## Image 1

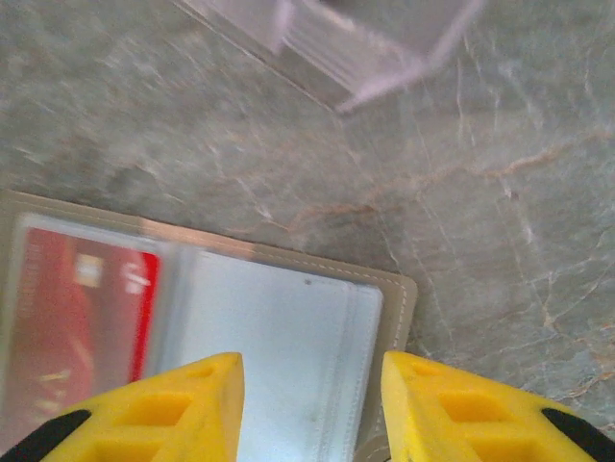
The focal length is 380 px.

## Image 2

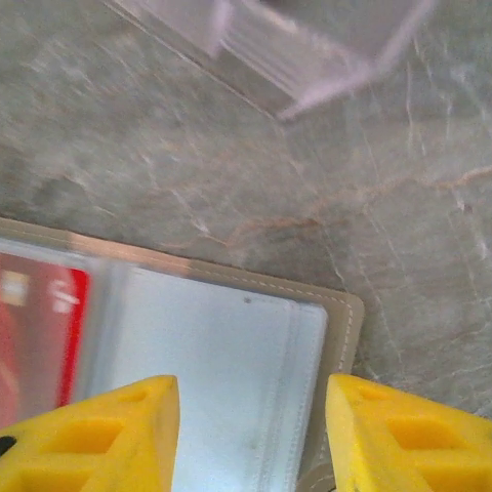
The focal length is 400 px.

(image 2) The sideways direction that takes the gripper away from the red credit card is right.
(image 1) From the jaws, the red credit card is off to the left as seen in the photo.
